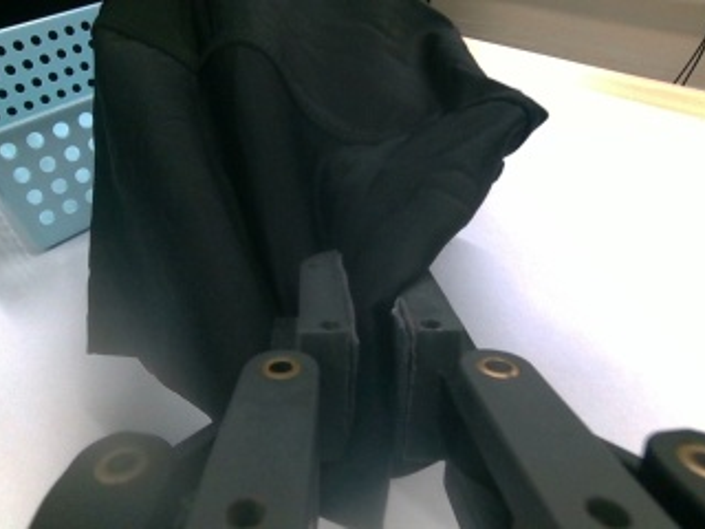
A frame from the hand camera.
So how far away from us is the point at 320,177 in this picture?
about 14.2 centimetres
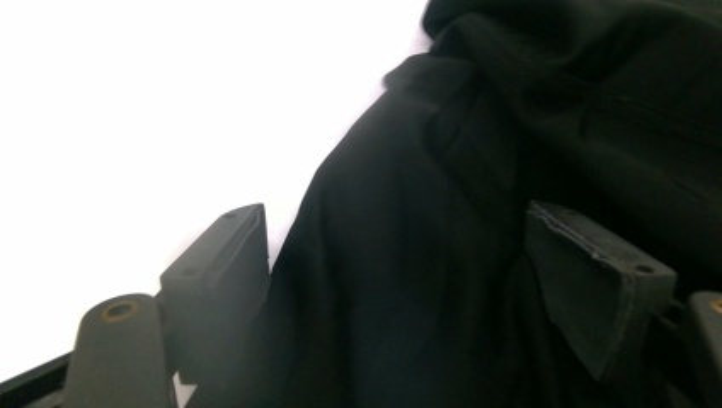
So how far away from us is the point at 160,148 in this picture?
about 13.8 centimetres
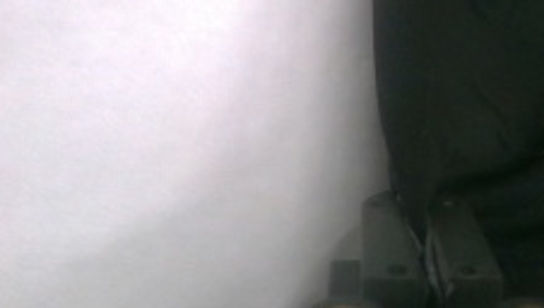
So how far away from us is the point at 268,287 in this picture?
about 11.2 centimetres
